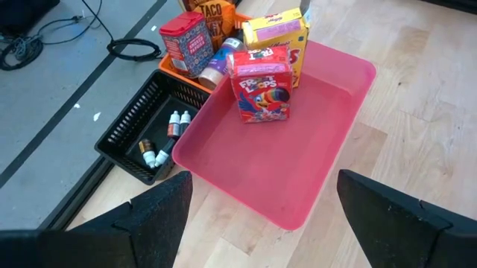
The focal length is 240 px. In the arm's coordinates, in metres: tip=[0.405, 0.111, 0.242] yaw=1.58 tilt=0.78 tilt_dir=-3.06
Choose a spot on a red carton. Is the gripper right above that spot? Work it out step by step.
Red carton: at (261, 71)
Where the gripper would land: (262, 224)
Offset right in the image ≈ 0.005 m
Offset up in the image ≈ 0.153 m
Image right, in the arm's axes = (cos(yaw), sin(yaw)) = (cos(1.58), sin(1.58)) = (-0.009, 1.000)
Image up, in the arm's axes = (-sin(yaw), cos(yaw)) = (-1.000, -0.009)
Move = offset right * image right + offset up * image up = 0.005 * (-0.009, 1.000) + 0.153 * (-1.000, -0.009) = (-0.153, 0.004) m
Target = tip + move = (0.405, 0.111) + (-0.153, 0.004) = (0.252, 0.115) m
Length of the move = sqrt((-0.153)^2 + 0.004^2) = 0.153 m
Lined up (within 0.02 m)? 0.153 >= 0.02, so no
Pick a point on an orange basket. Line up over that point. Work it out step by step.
Orange basket: at (166, 67)
Where the gripper would land: (262, 224)
Offset right in the image ≈ -0.144 m
Offset up in the image ≈ 0.234 m
Image right, in the arm's axes = (cos(yaw), sin(yaw)) = (cos(1.58), sin(1.58)) = (-0.009, 1.000)
Image up, in the arm's axes = (-sin(yaw), cos(yaw)) = (-1.000, -0.009)
Move = offset right * image right + offset up * image up = -0.144 * (-0.009, 1.000) + 0.234 * (-1.000, -0.009) = (-0.233, -0.146) m
Target = tip + move = (0.405, 0.111) + (-0.233, -0.146) = (0.172, -0.035) m
Length of the move = sqrt((-0.233)^2 + (-0.146)^2) = 0.275 m
Lined up to begin with (within 0.02 m)? 0.275 >= 0.02, so no
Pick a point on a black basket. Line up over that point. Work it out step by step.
Black basket: at (162, 97)
Where the gripper would land: (262, 224)
Offset right in the image ≈ -0.160 m
Offset up in the image ≈ 0.204 m
Image right, in the arm's axes = (cos(yaw), sin(yaw)) = (cos(1.58), sin(1.58)) = (-0.009, 1.000)
Image up, in the arm's axes = (-sin(yaw), cos(yaw)) = (-1.000, -0.009)
Move = offset right * image right + offset up * image up = -0.160 * (-0.009, 1.000) + 0.204 * (-1.000, -0.009) = (-0.203, -0.162) m
Target = tip + move = (0.405, 0.111) + (-0.203, -0.162) = (0.202, -0.051) m
Length of the move = sqrt((-0.203)^2 + (-0.162)^2) = 0.260 m
Lined up to begin with (within 0.02 m)? 0.260 >= 0.02, so no
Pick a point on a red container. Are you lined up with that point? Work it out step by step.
Red container: at (184, 32)
Where the gripper would land: (262, 224)
Offset right in the image ≈ -0.102 m
Offset up in the image ≈ 0.252 m
Image right, in the arm's axes = (cos(yaw), sin(yaw)) = (cos(1.58), sin(1.58)) = (-0.009, 1.000)
Image up, in the arm's axes = (-sin(yaw), cos(yaw)) = (-1.000, -0.009)
Move = offset right * image right + offset up * image up = -0.102 * (-0.009, 1.000) + 0.252 * (-1.000, -0.009) = (-0.251, -0.104) m
Target = tip + move = (0.405, 0.111) + (-0.251, -0.104) = (0.154, 0.007) m
Length of the move = sqrt((-0.251)^2 + (-0.104)^2) = 0.272 m
Lined up (within 0.02 m)? 0.272 >= 0.02, so no
